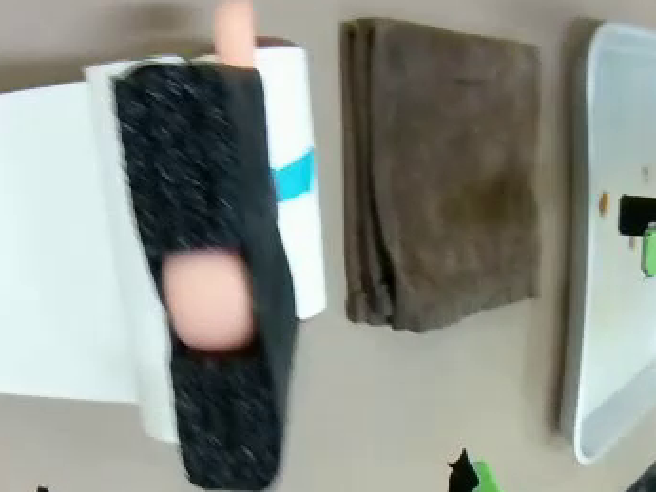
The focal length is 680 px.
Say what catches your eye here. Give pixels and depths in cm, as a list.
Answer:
- handle (206, 287): 11.7 cm

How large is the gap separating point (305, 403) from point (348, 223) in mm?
95

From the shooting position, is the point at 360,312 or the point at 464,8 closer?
the point at 360,312

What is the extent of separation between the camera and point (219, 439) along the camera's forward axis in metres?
0.12

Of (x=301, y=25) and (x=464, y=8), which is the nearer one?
(x=301, y=25)

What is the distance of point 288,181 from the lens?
0.795 ft

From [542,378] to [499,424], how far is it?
2.40 inches

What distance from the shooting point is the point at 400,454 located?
1.347 feet

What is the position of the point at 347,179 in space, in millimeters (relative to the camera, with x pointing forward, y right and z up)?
(342, 10, 33)

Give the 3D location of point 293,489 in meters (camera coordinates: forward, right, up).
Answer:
(0.352, -0.017, -0.130)

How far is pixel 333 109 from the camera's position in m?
0.33

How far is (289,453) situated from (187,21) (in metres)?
0.22

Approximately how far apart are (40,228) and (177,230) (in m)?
0.10

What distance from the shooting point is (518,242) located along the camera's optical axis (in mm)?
431

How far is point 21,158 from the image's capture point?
0.626 ft

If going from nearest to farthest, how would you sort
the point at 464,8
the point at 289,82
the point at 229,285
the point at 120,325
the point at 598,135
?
the point at 229,285, the point at 120,325, the point at 289,82, the point at 464,8, the point at 598,135

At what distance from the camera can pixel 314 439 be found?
14.05 inches

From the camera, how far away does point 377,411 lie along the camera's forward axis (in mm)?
388
